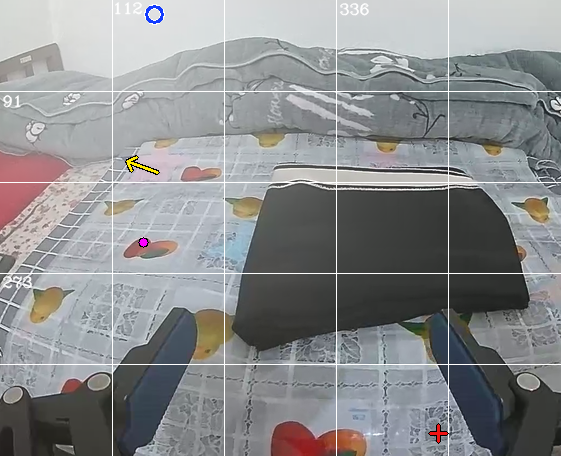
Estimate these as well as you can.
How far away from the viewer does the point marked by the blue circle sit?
85.6cm.
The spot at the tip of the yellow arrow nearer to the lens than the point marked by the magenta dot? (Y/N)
N.
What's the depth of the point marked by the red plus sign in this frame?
23.7cm.
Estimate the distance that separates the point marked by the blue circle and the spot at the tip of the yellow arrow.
54.5cm.
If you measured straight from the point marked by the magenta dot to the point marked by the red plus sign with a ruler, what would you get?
44.3cm.
